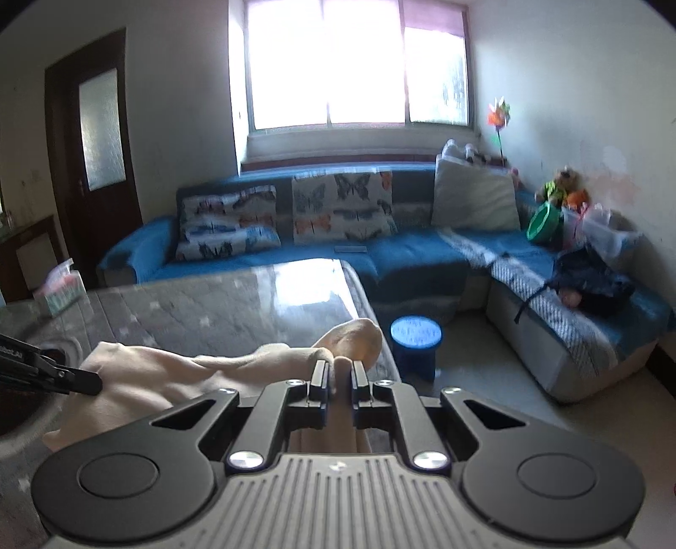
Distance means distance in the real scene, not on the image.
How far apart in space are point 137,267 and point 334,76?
2.24 m

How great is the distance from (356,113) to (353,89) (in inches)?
9.34

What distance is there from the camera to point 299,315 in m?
0.47

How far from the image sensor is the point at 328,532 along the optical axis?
0.04m

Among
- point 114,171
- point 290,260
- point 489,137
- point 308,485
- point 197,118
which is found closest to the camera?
point 308,485

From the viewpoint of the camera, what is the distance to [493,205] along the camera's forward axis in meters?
1.80

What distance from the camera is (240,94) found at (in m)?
1.97

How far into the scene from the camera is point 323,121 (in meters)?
2.45

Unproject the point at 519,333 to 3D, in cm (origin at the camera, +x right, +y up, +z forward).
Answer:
(80.8, -18.6, 121.8)

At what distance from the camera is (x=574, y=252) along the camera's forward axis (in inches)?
41.68

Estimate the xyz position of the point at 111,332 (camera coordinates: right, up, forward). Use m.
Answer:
(-0.398, -0.071, 0.441)

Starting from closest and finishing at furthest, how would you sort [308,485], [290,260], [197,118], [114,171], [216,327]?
[308,485] < [216,327] < [290,260] < [197,118] < [114,171]

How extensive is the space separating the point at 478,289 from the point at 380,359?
1299 mm

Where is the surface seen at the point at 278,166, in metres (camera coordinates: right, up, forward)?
(-0.439, 0.918, 2.140)

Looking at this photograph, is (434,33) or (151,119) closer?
(151,119)

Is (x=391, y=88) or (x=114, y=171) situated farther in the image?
(x=391, y=88)

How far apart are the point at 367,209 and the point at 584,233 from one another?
1257 millimetres

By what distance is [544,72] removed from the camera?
4.564ft

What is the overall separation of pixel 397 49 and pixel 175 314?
292.5 cm

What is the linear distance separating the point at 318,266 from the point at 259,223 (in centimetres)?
128.4

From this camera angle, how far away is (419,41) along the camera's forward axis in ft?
7.02

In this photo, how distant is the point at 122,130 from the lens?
62.74 inches

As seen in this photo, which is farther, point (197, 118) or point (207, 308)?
point (197, 118)
